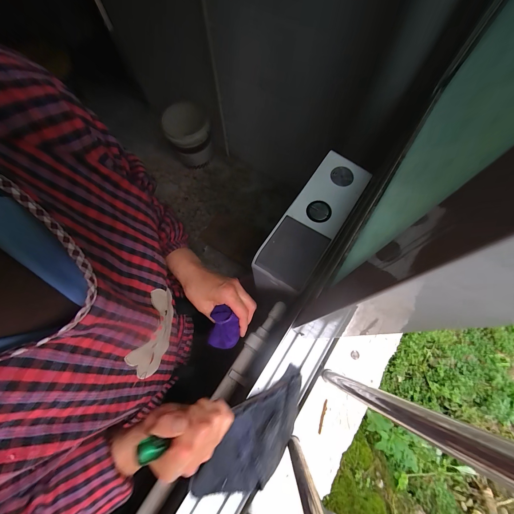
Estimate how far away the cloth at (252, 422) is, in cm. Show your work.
Endpoints: (292, 363), (214, 494)
True size ~ 22.0 cm
Size in pixels = sqrt((292 - 214)**2 + (494 - 363)**2) = 152 px
Focal length ~ 240 px
Depth = focal length * true size / size in pixels = 240 * 22.0 / 152 = 34.7 cm
